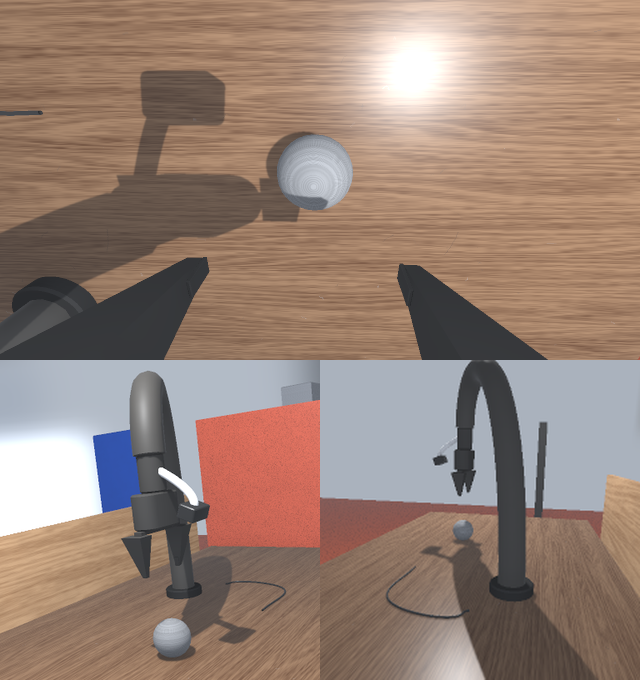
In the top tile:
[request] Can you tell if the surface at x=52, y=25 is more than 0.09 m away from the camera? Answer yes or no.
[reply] Yes.
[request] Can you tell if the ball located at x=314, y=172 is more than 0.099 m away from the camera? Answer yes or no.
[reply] Yes.
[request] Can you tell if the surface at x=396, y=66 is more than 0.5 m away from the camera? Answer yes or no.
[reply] No.
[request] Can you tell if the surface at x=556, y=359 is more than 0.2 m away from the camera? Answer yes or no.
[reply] Yes.
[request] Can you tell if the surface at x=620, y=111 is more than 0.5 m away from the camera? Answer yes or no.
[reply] No.
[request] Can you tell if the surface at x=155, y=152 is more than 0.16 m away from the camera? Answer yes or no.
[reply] Yes.
